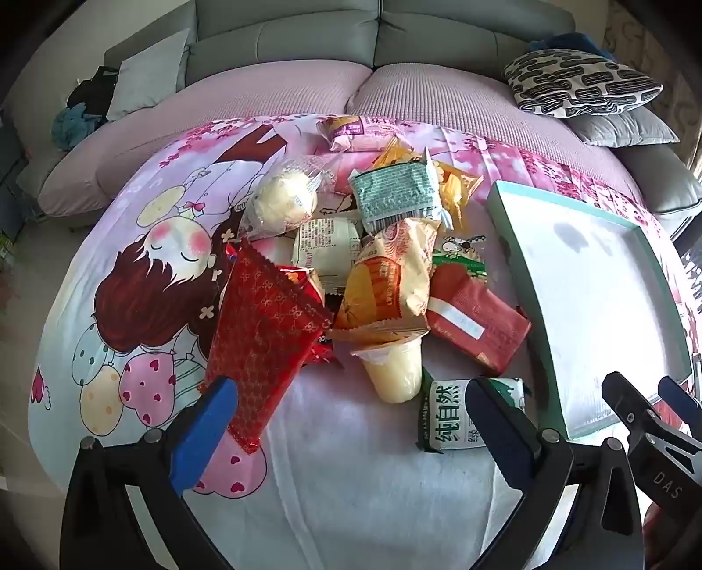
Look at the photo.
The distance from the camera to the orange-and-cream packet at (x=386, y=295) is 5.2 inches.
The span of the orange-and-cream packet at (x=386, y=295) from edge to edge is 1.8 inches.
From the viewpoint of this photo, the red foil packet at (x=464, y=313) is 5.8 inches away.
